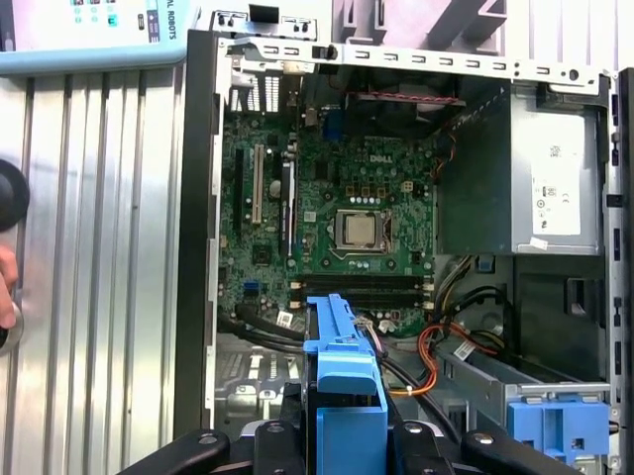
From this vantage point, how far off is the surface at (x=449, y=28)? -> Around 17.6in.
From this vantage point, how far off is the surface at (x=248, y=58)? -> Around 12.0in.
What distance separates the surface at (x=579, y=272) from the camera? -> Around 14.4in.
